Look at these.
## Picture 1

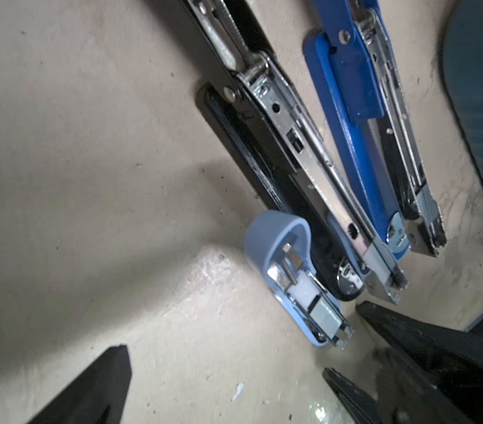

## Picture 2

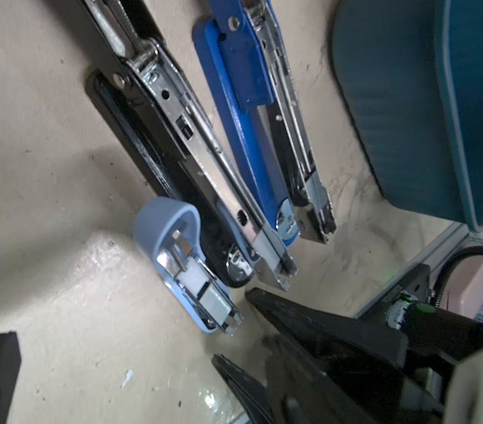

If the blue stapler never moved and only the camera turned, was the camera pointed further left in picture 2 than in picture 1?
No.

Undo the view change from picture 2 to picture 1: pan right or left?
Right.

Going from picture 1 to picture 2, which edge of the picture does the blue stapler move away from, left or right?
Right.

